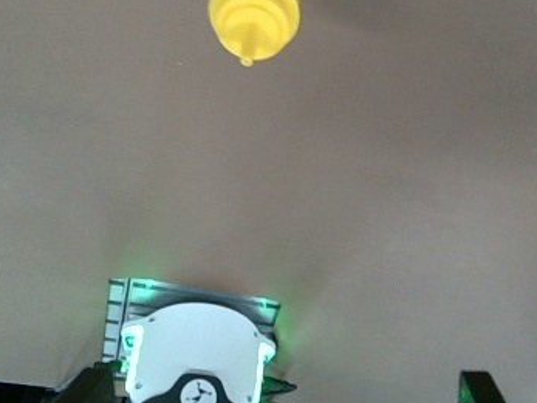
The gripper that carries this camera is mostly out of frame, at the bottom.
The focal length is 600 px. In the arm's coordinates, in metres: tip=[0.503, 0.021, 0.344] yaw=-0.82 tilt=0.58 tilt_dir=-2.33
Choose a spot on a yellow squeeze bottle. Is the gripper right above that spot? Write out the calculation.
Yellow squeeze bottle: at (254, 6)
Going straight down, the gripper lands at: (290, 39)
Error right in the image ~ -0.018 m
Error up in the image ~ 0.019 m
Image right, in the arm's axes = (cos(yaw), sin(yaw)) = (cos(-0.82), sin(-0.82)) = (0.682, -0.731)
Image up, in the arm's axes = (-sin(yaw), cos(yaw)) = (0.731, 0.682)
Move = error right * image right + error up * image up = -0.018 * (0.682, -0.731) + 0.019 * (0.731, 0.682) = (0.002, 0.026) m
Goal = tip + move = (0.503, 0.021) + (0.002, 0.026) = (0.505, 0.047) m
Length of the move = sqrt(0.002**2 + 0.026**2) = 0.026 m
Lined up (within 0.02 m)? 0.026 >= 0.02, so no
